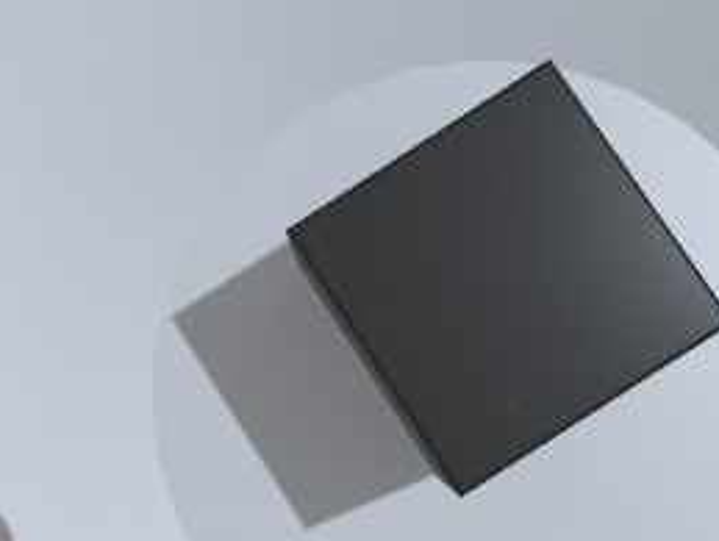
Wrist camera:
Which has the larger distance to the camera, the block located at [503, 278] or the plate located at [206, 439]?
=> plate
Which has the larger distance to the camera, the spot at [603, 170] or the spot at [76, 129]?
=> spot at [76, 129]
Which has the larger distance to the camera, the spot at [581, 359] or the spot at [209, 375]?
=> spot at [209, 375]
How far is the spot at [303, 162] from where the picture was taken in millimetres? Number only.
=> 139
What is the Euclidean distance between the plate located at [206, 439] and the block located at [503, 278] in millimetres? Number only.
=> 48
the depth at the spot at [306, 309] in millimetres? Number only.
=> 137
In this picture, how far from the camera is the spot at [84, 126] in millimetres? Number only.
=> 130
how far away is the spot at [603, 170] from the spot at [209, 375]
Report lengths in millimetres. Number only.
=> 55
